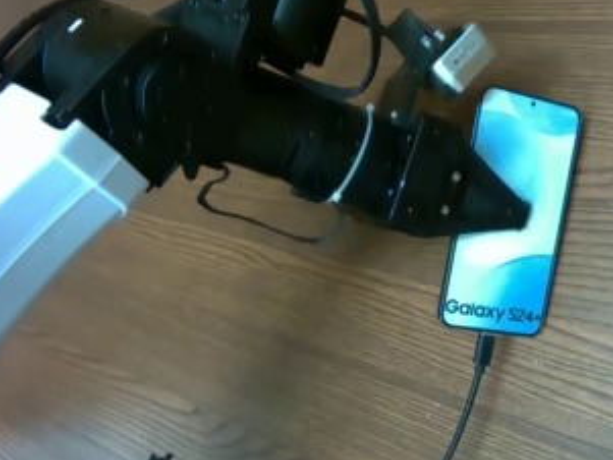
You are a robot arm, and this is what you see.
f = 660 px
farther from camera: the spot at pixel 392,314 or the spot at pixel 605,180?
spot at pixel 392,314
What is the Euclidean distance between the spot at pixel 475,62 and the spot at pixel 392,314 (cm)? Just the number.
21.3
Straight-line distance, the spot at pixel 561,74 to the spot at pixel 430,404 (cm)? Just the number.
26.0
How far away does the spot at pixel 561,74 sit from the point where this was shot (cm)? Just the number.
45.4
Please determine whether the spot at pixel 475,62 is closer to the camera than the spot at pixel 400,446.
Yes.
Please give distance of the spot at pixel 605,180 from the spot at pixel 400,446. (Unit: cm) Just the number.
25.0
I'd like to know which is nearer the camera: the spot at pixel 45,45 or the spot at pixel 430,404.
spot at pixel 45,45
